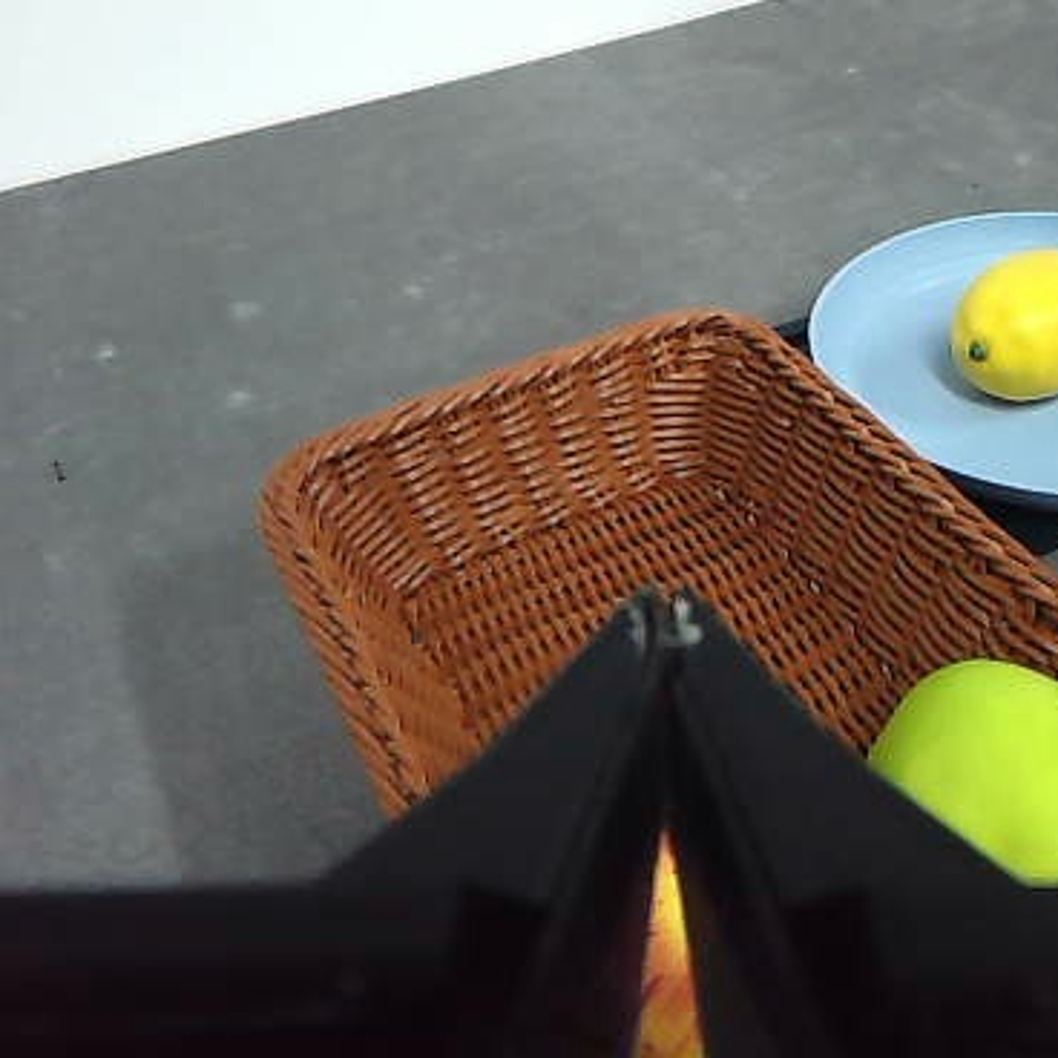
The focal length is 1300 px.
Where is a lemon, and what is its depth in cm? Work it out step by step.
Pixel: (1036, 326)
Opposite edges: (1035, 248), (1035, 401)
Size in the image = 401 - 248 = 153 px
Physical size ≈ 6.1 cm
Distance from the camera = focal length × physical size / size in the image = 1300 × 6.1 / 153 = 51.8 cm
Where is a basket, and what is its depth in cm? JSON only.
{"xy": [587, 487], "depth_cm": 49.3}
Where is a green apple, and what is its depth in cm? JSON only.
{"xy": [1022, 771], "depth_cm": 30.4}
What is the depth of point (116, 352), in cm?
61.1
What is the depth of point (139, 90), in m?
0.749
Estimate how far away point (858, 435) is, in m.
0.435
